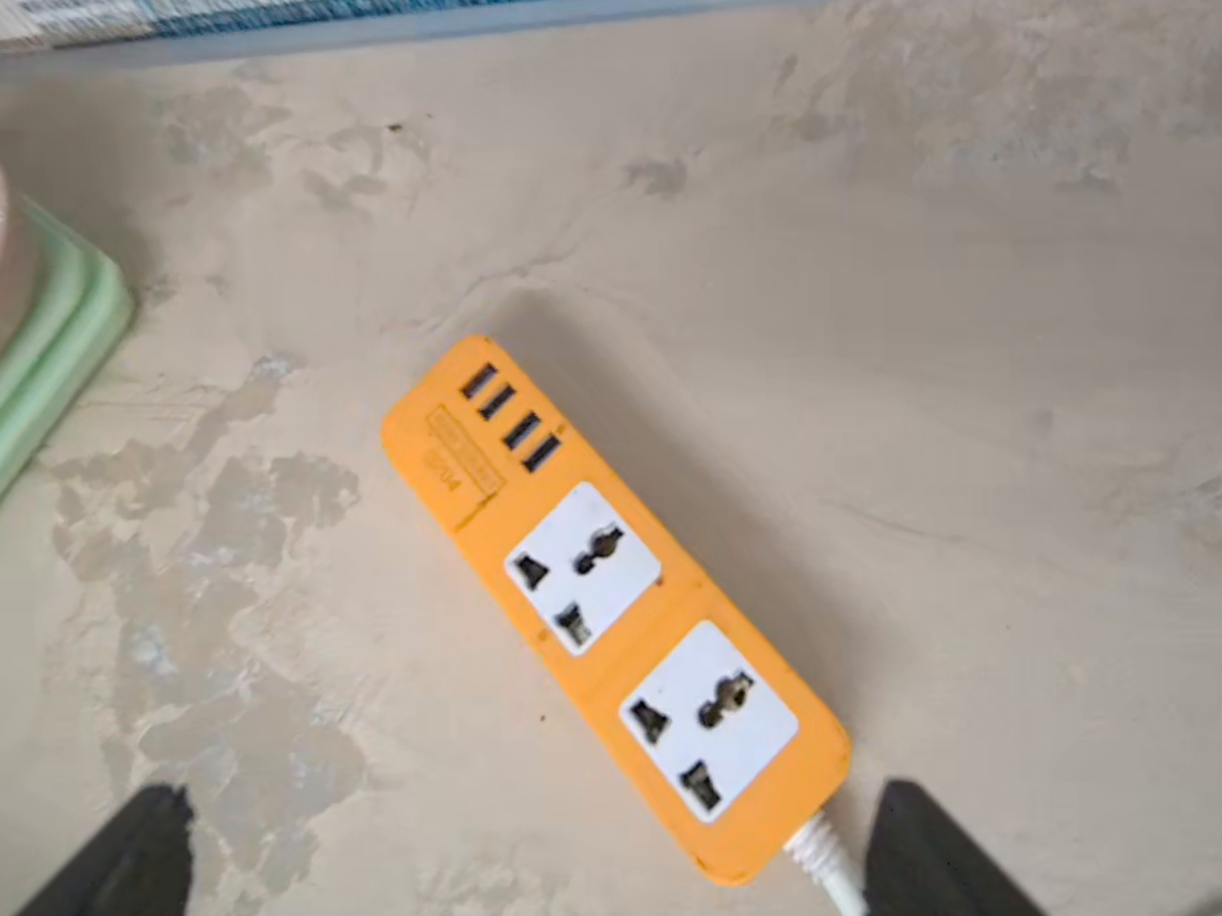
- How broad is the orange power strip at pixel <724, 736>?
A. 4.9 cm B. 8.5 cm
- A. 4.9 cm
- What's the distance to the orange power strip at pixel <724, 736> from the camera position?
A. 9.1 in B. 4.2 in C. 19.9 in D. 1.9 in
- A. 9.1 in
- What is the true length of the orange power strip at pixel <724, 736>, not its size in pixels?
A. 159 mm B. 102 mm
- A. 159 mm
